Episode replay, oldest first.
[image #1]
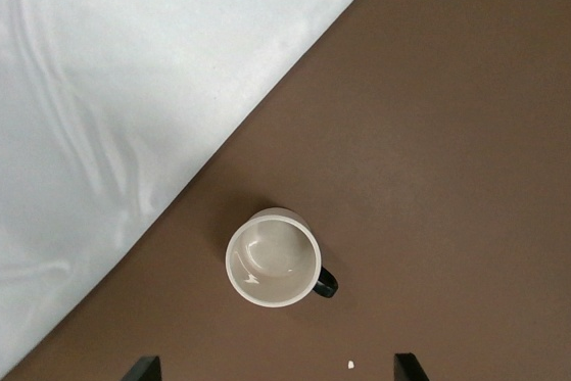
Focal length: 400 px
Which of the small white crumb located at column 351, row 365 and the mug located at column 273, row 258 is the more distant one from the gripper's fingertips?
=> the small white crumb
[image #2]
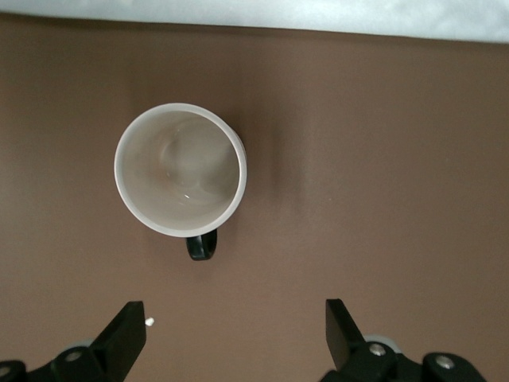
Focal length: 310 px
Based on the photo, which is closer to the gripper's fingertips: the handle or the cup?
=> the handle
